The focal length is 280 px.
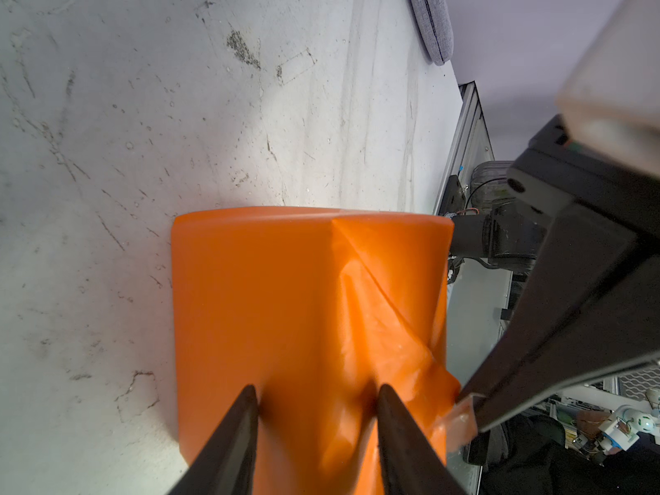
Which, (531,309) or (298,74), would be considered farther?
(298,74)

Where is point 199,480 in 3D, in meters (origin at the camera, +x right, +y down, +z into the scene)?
(-0.028, 0.047, 0.059)

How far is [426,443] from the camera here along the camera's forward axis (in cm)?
7.0

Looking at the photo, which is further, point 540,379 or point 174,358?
point 174,358

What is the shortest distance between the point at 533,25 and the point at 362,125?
37.4 centimetres

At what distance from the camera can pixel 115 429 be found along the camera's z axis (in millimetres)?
145

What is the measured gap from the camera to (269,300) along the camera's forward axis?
9.1 cm

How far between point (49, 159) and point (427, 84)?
432mm

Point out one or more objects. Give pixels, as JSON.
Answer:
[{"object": "small clear strip", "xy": [459, 422]}]

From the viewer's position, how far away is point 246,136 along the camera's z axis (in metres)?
0.196

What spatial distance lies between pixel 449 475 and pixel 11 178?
186 mm

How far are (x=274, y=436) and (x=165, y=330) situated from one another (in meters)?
0.107

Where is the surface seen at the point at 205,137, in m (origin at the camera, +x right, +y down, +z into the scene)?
(-0.080, -0.066, 0.174)

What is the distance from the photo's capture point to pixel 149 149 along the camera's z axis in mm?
151

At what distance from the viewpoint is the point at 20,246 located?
11.6cm

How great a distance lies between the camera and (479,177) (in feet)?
1.791

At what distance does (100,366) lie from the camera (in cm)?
13.9

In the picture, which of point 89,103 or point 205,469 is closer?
point 205,469
